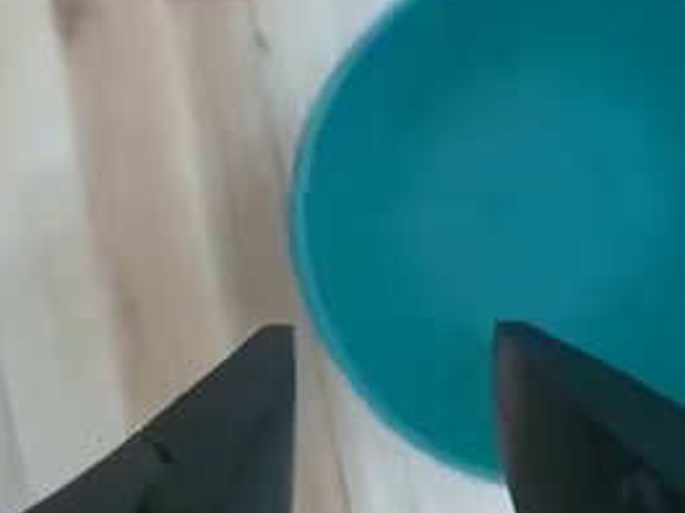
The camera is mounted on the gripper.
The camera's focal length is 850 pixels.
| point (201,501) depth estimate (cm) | 6.3 |
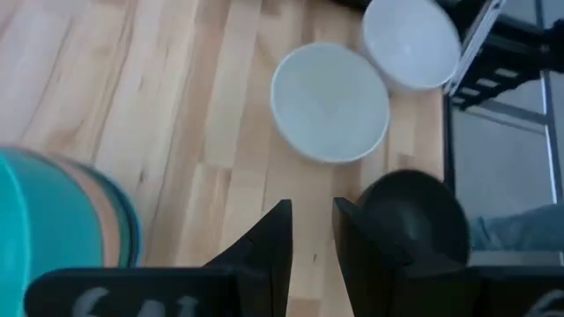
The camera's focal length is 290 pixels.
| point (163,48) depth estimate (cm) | 37.8 |
